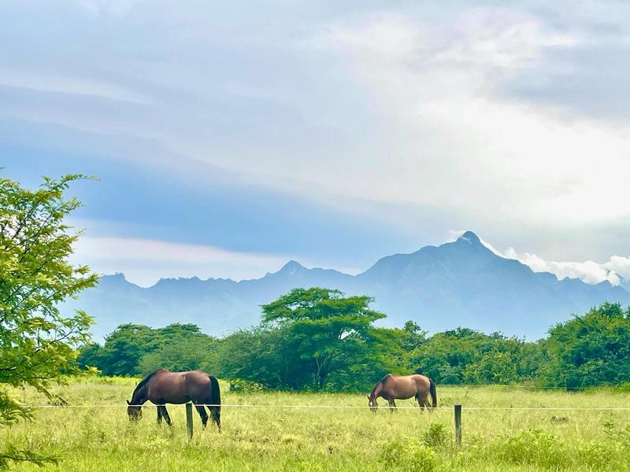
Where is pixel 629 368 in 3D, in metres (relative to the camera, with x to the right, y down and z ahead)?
(22.10, 9.32, 44.53)

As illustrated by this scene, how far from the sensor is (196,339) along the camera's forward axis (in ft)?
240

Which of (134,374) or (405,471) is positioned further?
(134,374)

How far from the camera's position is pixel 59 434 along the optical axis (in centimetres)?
1505

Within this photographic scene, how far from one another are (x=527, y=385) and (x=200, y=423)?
114 ft

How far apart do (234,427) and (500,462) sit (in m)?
7.84

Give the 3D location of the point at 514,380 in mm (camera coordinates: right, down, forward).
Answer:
(17263, 12496, 54812)

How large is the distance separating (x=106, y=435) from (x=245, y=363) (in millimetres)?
31883

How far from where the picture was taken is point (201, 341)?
7219 centimetres

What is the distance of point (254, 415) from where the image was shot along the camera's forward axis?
21.9 m

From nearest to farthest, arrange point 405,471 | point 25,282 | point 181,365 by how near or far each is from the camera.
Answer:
point 25,282 → point 405,471 → point 181,365

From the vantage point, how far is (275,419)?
20.1 meters

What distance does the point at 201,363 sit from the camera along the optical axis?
194 feet

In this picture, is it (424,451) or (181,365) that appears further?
(181,365)

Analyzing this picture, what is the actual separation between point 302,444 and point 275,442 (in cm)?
72

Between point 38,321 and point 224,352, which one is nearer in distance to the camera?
point 38,321

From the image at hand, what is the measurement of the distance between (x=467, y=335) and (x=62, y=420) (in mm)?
65723

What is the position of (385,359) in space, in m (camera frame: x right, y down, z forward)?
(5.36, 9.44, 48.22)

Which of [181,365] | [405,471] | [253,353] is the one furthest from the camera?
[181,365]

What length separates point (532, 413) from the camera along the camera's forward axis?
2316 cm

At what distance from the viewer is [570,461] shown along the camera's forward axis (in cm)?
1297

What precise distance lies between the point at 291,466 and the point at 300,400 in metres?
20.3

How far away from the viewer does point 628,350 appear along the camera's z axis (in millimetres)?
45281
